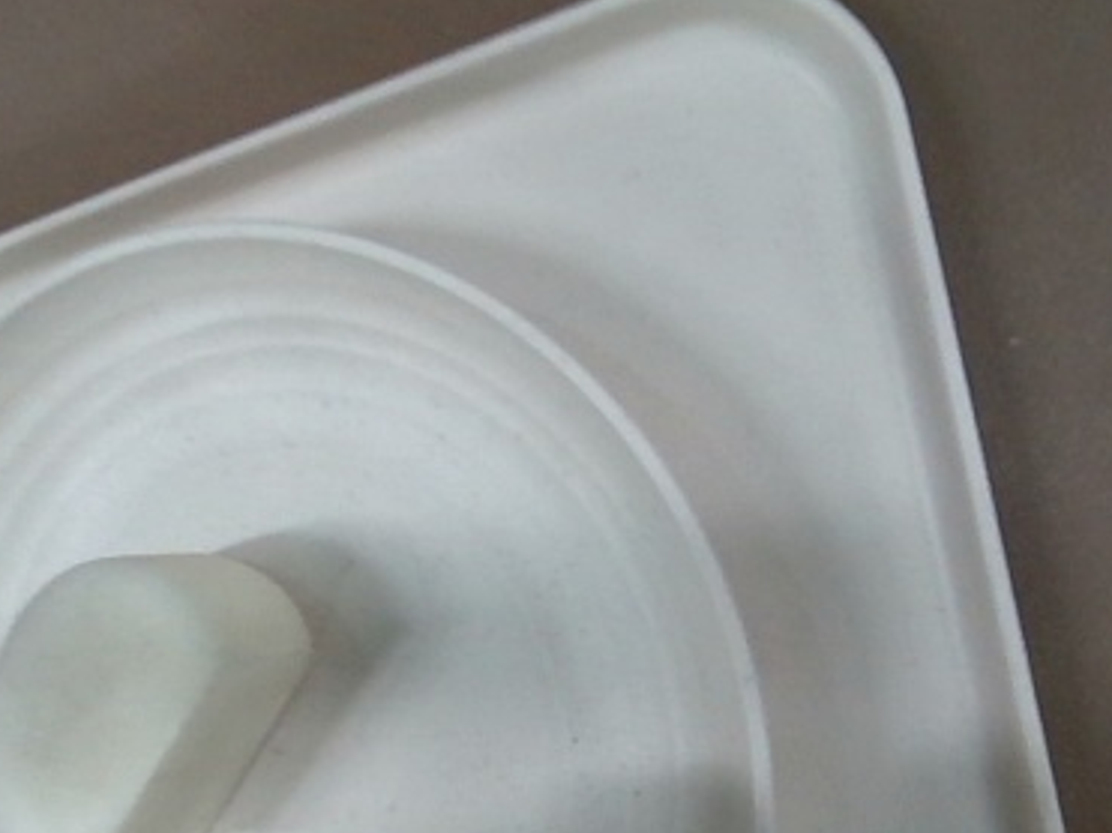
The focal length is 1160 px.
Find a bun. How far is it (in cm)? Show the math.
Position in the image: (148, 711)
Edge pixels: (11, 638), (242, 777)
Apparent span = √((242 - 11)² + (777 - 638)²) = 270 px
Physical span ≈ 4.9 cm
Depth = focal length × physical span / apparent span = 1160 × 4.9 / 270 = 21.1 cm
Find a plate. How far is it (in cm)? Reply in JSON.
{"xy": [304, 741], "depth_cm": 22.9}
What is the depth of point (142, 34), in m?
0.24
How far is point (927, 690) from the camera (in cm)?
19.0
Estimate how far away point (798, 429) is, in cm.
19.4
